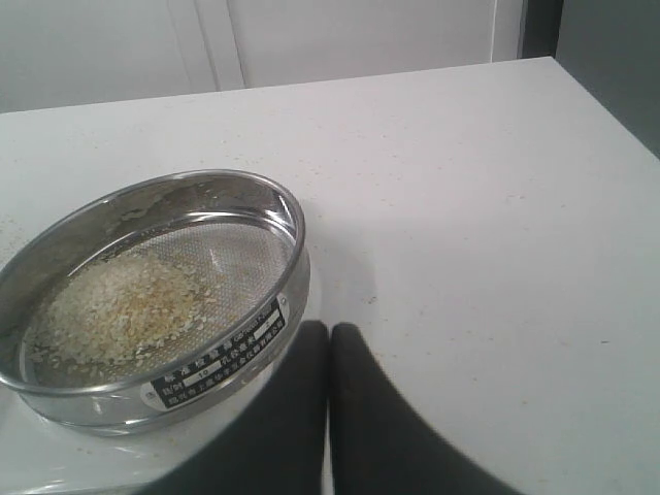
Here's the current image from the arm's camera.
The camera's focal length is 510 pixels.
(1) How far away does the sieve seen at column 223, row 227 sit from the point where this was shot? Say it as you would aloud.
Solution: four hundred twenty-eight millimetres
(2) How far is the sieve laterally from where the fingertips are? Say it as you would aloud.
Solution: left by eighty-five millimetres
